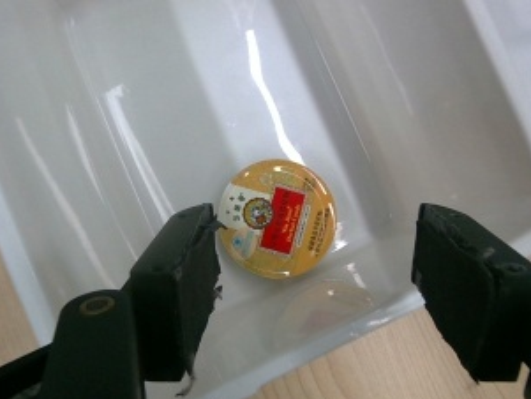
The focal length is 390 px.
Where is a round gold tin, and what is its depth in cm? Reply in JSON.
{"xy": [277, 218], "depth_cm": 22.6}
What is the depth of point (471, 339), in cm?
7.6
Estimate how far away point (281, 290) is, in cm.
24.4
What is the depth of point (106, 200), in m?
0.23
